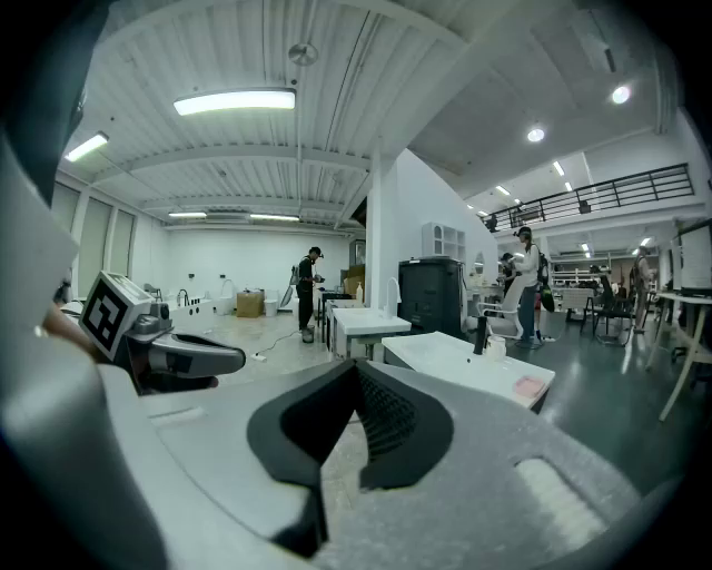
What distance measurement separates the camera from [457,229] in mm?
2927

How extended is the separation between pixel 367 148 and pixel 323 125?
0.663m

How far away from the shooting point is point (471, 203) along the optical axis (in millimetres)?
6300

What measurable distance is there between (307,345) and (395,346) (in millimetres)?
2074

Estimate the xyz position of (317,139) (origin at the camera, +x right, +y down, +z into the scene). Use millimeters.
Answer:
(-481, -1744, 1705)

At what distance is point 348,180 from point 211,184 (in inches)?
102.30

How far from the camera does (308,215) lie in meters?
4.079

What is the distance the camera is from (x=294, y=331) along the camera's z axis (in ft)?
10.303

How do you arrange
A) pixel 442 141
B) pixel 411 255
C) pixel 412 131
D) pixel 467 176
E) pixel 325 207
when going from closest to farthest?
pixel 412 131 → pixel 411 255 → pixel 325 207 → pixel 442 141 → pixel 467 176

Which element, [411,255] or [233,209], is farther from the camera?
[233,209]

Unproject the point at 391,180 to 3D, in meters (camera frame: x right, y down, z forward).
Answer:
(0.397, -1.136, 1.745)

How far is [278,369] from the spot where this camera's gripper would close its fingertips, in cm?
209.7

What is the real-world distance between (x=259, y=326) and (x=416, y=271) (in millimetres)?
3229

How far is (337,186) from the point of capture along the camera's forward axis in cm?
286.4

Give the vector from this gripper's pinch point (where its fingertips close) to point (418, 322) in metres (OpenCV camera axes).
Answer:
(0.619, 0.361, 1.460)

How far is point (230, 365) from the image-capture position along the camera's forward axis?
14.9 centimetres

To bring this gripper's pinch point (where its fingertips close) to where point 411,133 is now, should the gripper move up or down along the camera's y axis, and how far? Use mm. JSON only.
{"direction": "up", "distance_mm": 1552}

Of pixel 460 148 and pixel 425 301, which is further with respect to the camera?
pixel 460 148

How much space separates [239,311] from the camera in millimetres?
3672

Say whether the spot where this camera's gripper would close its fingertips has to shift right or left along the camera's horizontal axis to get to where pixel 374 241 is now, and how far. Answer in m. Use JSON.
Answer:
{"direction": "right", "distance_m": 0.208}

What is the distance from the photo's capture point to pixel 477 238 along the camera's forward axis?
3.380m

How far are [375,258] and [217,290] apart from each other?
15.116 feet

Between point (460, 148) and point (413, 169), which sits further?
point (460, 148)

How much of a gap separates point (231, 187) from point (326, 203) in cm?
197.3

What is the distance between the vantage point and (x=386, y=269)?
1.736 metres

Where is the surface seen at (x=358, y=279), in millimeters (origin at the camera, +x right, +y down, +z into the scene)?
(38, -3, 2644)

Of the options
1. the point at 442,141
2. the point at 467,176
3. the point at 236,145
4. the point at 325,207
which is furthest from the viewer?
the point at 467,176
